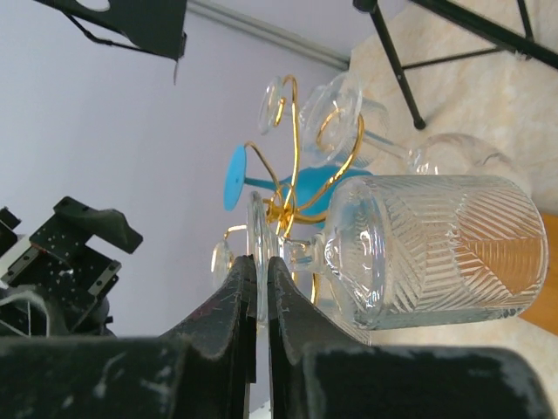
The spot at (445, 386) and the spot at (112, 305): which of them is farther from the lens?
The spot at (112, 305).
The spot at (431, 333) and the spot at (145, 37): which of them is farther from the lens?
The spot at (431, 333).
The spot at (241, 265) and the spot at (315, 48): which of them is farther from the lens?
The spot at (315, 48).
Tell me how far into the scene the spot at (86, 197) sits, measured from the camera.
Approx. 30.2 in.
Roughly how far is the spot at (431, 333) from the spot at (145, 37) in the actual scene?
Approx. 21.2 in.
